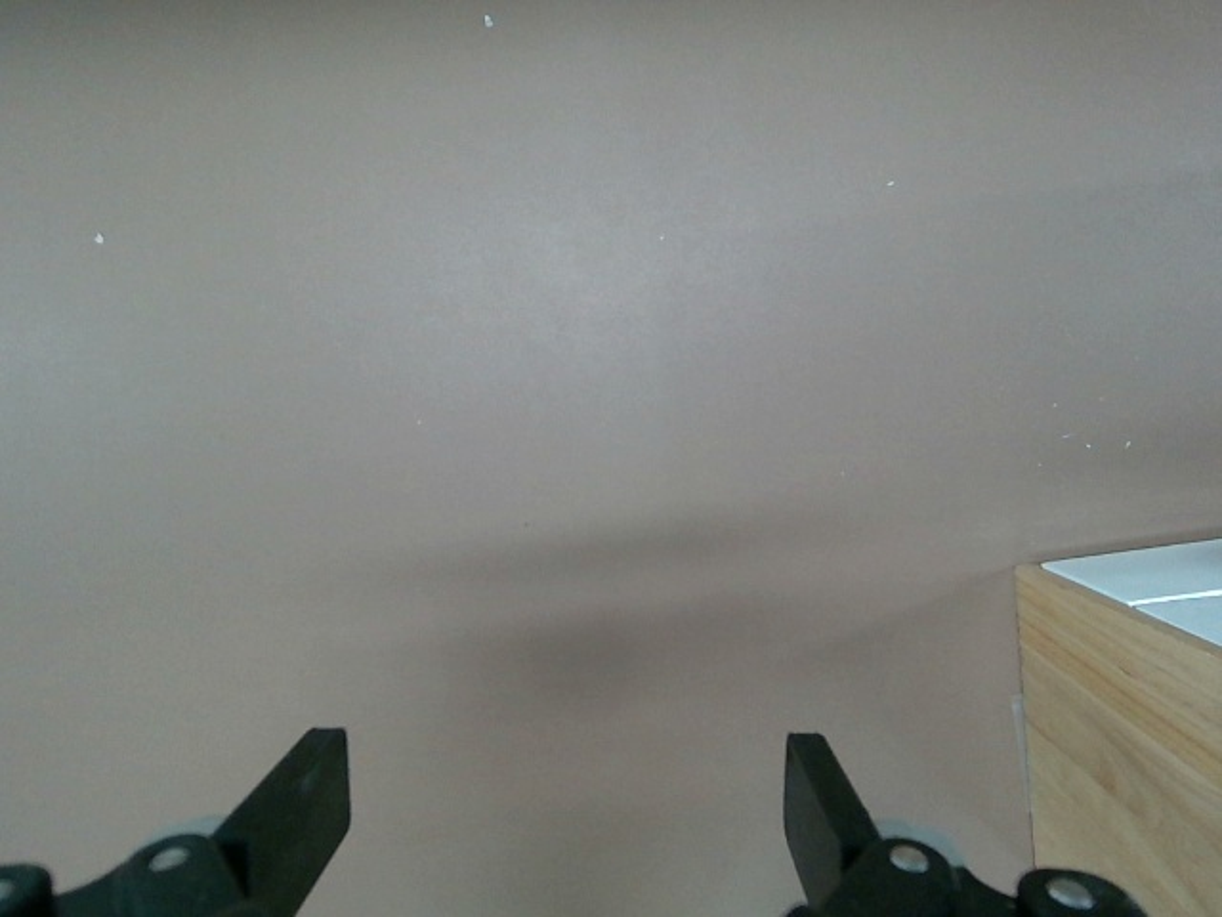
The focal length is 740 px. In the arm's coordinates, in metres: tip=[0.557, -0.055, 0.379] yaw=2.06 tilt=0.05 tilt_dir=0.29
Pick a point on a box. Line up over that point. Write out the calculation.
Box: at (1125, 719)
Going straight down, the gripper lands at: (609, 475)
Offset right in the image ≈ 0.320 m
Offset up in the image ≈ -0.141 m
Image right, in the arm's axes = (cos(yaw), sin(yaw)) = (cos(2.06), sin(2.06)) = (-0.470, 0.883)
Image up, in the arm's axes = (-sin(yaw), cos(yaw)) = (-0.883, -0.470)
Move = offset right × image right + offset up × image up = 0.320 × (-0.470, 0.883) + (-0.141) × (-0.883, -0.470) = (-0.026, 0.349) m
Target = tip + move = (0.557, -0.055) + (-0.026, 0.349) = (0.531, 0.294) m
Distance to move = √((-0.026)² + 0.349²) = 0.350 m
Lined up before the move (within 0.02 m)? 0.350 ≥ 0.02, so no
